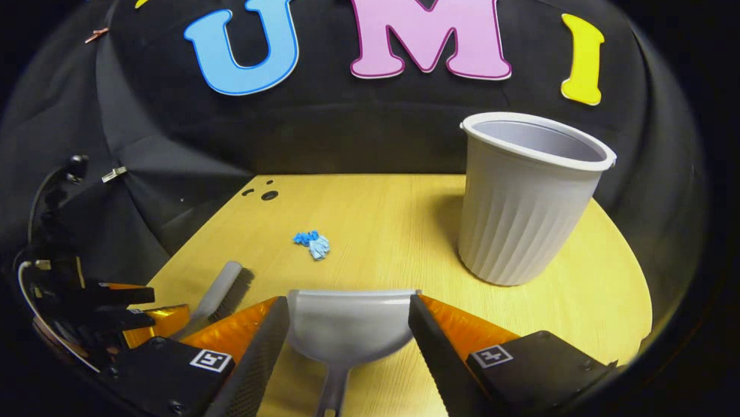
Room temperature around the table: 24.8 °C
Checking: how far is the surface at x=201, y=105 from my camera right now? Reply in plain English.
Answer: The range from the camera to the surface at x=201, y=105 is 53.4 cm.
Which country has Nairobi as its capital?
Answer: Kenya
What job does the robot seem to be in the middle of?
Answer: It seems to be cleaning up the small blue scraps on the table.
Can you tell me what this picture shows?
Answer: A wide-angle view past a gripper's jaws shows a light wooden table with a bin, a dustpan, a brush and some crumpled blue bits, in front of black cloth with colourful letters on it.
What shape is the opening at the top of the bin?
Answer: Round
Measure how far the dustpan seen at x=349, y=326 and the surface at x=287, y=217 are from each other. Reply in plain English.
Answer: The 3D distance between the dustpan seen at x=349, y=326 and the surface at x=287, y=217 comes to 35.5 cm.
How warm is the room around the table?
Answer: 24.8 °C
